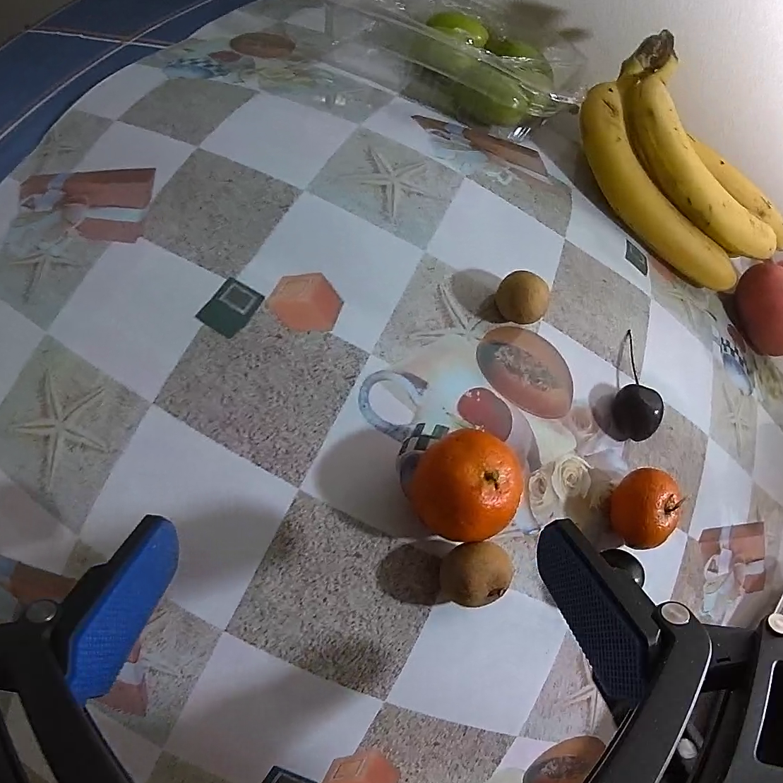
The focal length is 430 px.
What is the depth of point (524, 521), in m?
0.168
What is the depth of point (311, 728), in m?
0.128
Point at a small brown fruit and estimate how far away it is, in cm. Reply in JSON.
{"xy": [521, 294], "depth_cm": 17.7}
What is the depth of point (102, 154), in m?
0.189
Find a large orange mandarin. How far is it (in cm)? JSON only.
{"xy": [466, 486], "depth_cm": 13.5}
